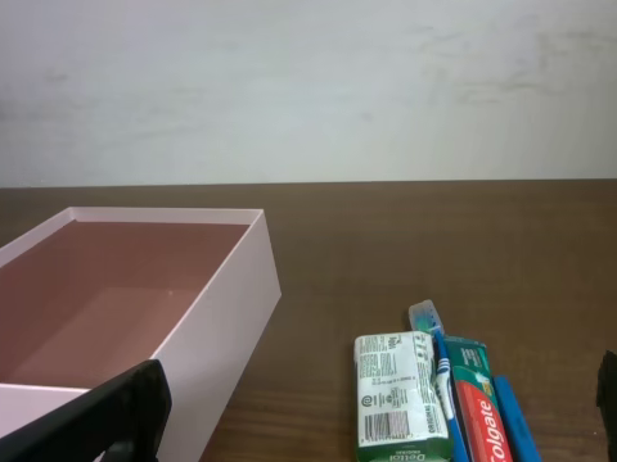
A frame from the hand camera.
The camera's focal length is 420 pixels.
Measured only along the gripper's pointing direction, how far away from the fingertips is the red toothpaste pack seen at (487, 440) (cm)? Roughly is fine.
10
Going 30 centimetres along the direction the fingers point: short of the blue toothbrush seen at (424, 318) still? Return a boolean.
false
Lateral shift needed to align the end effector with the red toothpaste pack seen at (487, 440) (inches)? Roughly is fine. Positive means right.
3
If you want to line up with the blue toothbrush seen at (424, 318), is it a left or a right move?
right
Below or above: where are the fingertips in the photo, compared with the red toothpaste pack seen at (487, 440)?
above
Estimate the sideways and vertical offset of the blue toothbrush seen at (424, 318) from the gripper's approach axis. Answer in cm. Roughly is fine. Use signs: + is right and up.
[5, -14]
